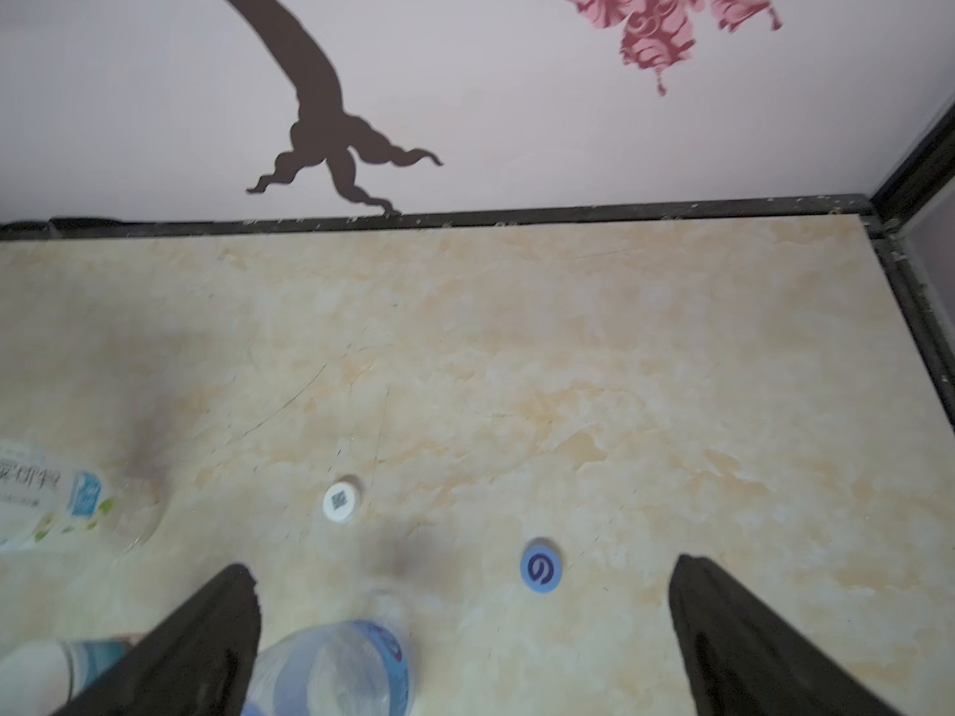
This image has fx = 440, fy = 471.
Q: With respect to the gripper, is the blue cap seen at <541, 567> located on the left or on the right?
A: Right
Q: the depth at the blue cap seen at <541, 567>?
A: 335 mm
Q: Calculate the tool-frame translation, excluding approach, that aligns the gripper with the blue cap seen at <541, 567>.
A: 55 mm to the right, then 210 mm down
